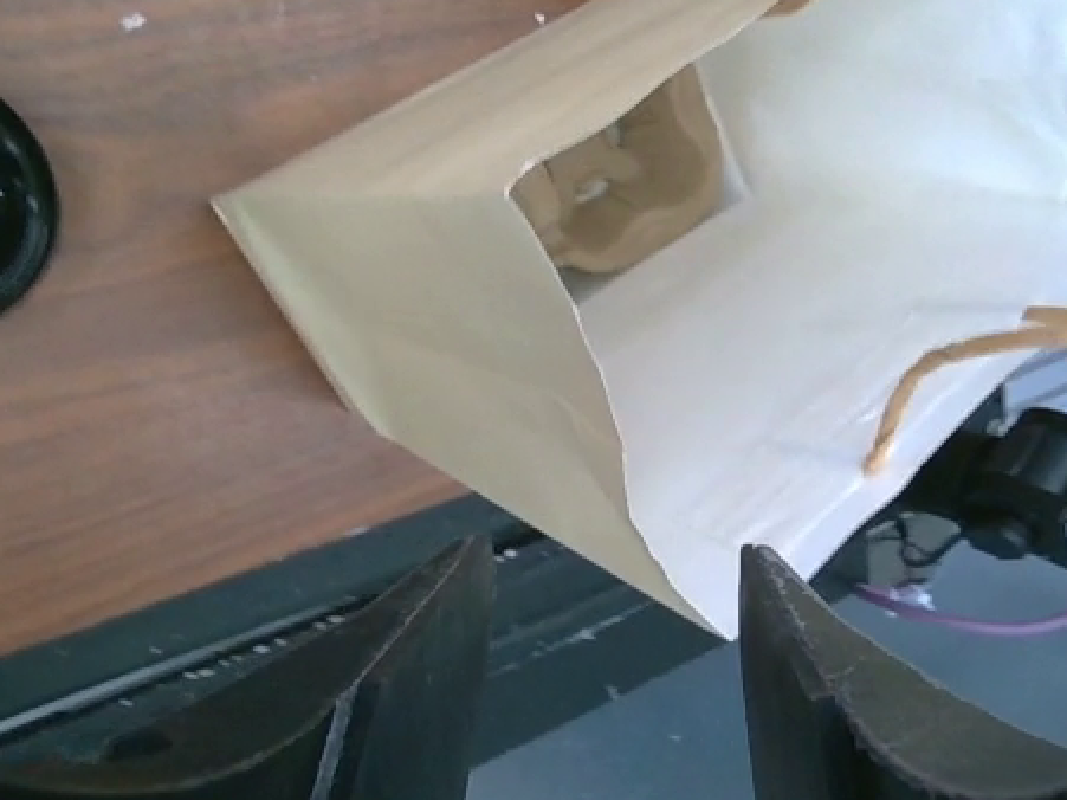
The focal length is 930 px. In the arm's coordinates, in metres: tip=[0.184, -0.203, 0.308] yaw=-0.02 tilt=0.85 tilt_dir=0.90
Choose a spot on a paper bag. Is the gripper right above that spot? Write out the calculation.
Paper bag: at (945, 164)
Going straight down, the gripper lands at: (231, 342)
Error right in the image ~ 0.205 m
Error up in the image ~ 0.072 m
Image right, in the arm's axes = (cos(yaw), sin(yaw)) = (cos(-0.02), sin(-0.02)) = (1.000, -0.020)
Image up, in the arm's axes = (-sin(yaw), cos(yaw)) = (0.020, 1.000)
Move = error right * image right + error up * image up = 0.205 * (1.000, -0.020) + 0.072 * (0.020, 1.000) = (0.206, 0.068) m
New position = tip + move = (0.184, -0.203) + (0.206, 0.068) = (0.390, -0.135) m
Distance to move = sqrt(0.206**2 + 0.068**2) = 0.217 m
Lined up (within 0.02 m)? 0.217 >= 0.02, so no
